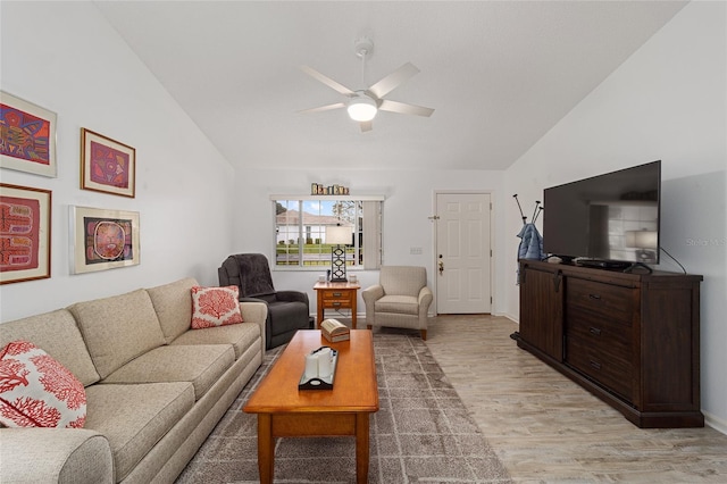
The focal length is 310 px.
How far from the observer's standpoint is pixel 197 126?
3699mm

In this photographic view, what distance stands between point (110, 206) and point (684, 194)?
4358 millimetres

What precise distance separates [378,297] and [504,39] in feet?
10.2

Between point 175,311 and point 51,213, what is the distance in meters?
1.11

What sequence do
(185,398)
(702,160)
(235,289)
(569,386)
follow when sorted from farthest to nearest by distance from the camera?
(235,289), (569,386), (702,160), (185,398)

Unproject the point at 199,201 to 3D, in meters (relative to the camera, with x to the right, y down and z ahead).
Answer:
(-1.99, -0.49, 3.77)

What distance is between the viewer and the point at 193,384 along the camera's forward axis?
1.83 metres

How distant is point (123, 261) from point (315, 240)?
9.05 feet

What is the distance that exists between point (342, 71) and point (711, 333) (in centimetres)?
343

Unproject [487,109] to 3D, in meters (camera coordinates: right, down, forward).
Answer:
(1.39, -1.48, 3.48)

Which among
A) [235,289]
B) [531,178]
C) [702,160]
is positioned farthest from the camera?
[531,178]

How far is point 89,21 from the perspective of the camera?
87.6 inches

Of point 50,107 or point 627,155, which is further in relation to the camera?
point 627,155

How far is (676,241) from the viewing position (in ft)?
7.77

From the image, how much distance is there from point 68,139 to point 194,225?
1.68m

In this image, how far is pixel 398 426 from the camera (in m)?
2.08

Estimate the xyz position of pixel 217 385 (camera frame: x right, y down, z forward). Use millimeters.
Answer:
(-971, 956, 2074)

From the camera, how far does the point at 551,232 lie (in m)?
3.25

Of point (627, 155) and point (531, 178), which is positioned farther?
point (531, 178)

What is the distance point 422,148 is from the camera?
14.1 ft

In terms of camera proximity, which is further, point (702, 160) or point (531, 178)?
point (531, 178)

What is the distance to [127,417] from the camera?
4.66 ft

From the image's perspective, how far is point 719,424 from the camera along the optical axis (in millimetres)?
2059
